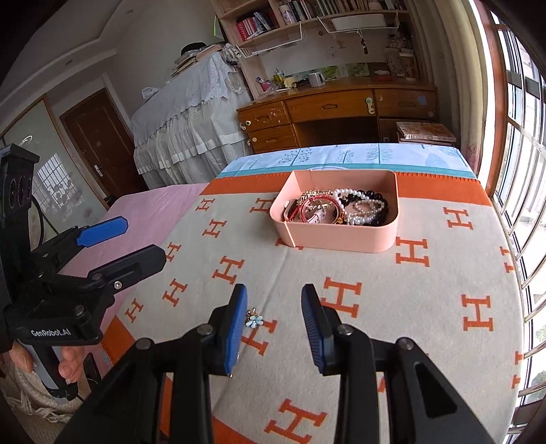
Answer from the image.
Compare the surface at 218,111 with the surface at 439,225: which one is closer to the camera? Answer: the surface at 439,225
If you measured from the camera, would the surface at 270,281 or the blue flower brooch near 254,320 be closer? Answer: the blue flower brooch near 254,320
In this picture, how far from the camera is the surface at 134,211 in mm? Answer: around 1095mm
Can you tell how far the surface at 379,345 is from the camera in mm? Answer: around 69mm
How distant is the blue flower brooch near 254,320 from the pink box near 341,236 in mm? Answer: around 146mm
